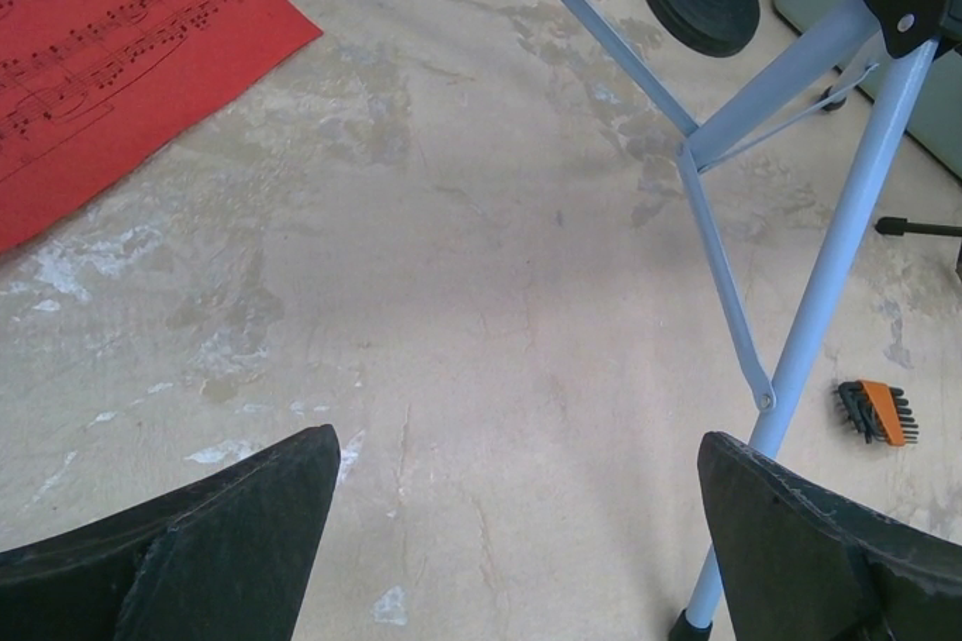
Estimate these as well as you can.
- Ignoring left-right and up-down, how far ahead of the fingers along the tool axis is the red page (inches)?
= 7.8
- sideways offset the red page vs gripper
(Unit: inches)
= 8.3 left
